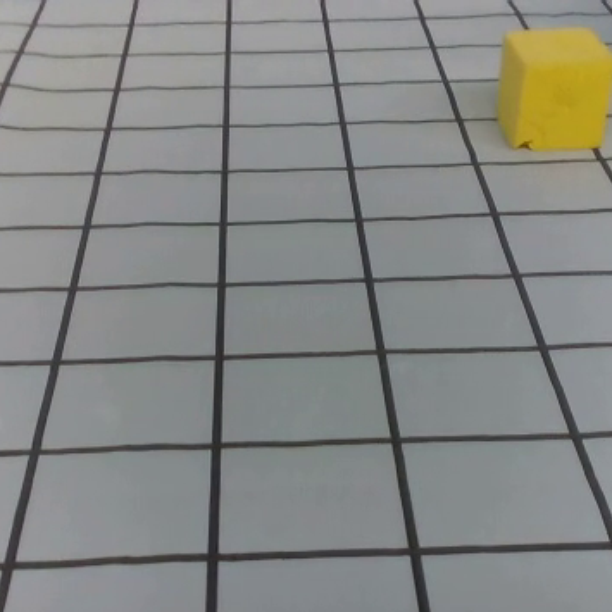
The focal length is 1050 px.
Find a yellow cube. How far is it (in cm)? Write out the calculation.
Position in the image: (557, 69)
Edge pixels: (499, 88), (611, 88)
Size in the image = 611 - 499 = 112 px
Physical size ≈ 4.6 cm
Depth = focal length * physical size / size in the image = 1050 * 4.6 / 112 = 43.1 cm
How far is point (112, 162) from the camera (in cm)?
42.5
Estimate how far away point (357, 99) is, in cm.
47.3
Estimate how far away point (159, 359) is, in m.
0.320
